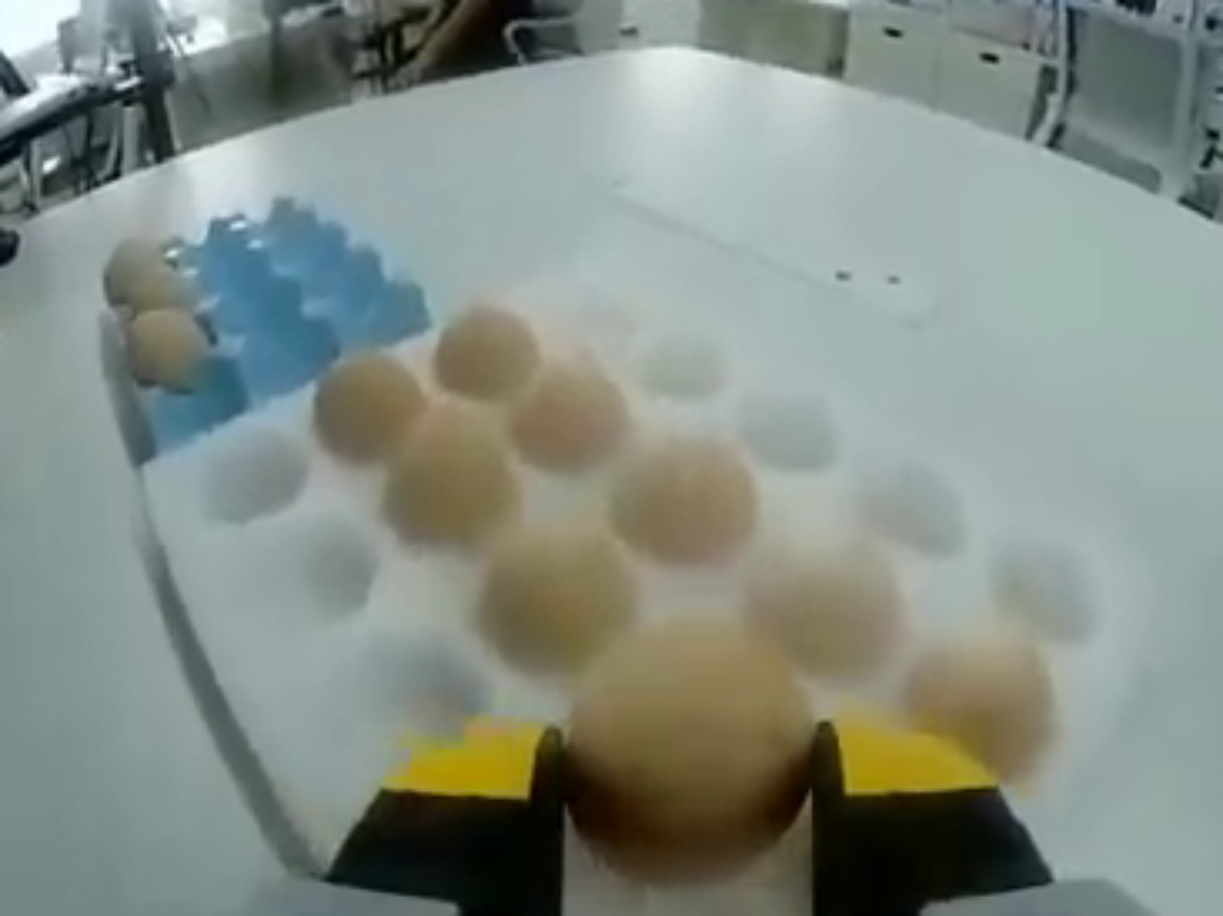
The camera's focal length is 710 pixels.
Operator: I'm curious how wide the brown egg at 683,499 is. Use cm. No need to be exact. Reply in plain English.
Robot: The width of the brown egg at 683,499 is 4 cm.
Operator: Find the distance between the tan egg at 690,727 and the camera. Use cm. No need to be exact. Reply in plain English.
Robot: The camera is separated from the tan egg at 690,727 by 10 cm.
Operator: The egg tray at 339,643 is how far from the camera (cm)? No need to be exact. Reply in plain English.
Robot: Relative to the camera, the egg tray at 339,643 sits at a depth of 17 cm.
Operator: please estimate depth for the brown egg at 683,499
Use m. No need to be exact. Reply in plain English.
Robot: The distance between the lens and the brown egg at 683,499 is 0.20 m.
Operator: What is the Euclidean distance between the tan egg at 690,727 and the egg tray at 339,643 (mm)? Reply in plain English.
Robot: The distance separating the tan egg at 690,727 and the egg tray at 339,643 is roughly 117 mm.
